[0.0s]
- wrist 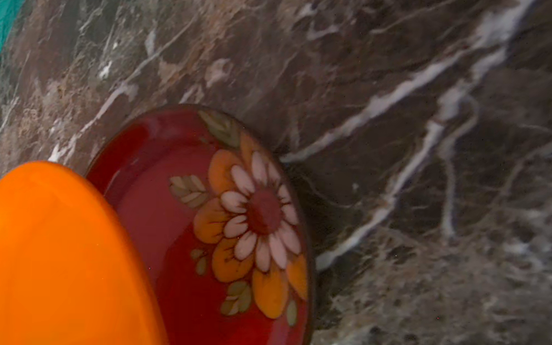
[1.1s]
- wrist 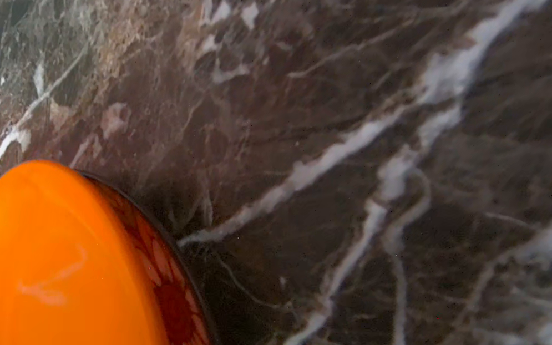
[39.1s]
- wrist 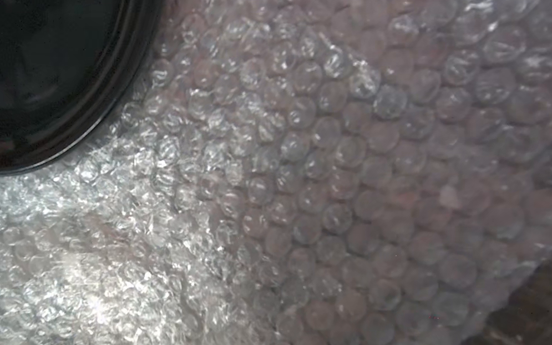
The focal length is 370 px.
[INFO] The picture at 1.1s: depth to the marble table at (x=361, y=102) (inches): 4.5
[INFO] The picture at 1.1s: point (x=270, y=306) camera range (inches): 4.6
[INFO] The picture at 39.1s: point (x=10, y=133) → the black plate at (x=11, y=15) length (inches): 1.8
